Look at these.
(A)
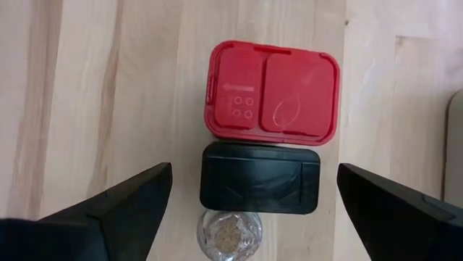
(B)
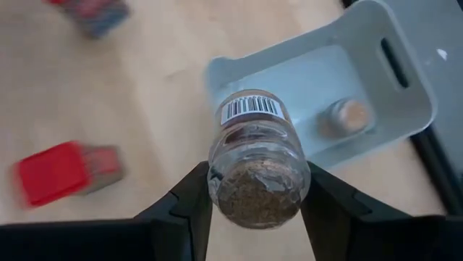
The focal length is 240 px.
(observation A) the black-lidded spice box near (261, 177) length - 0.056 meters
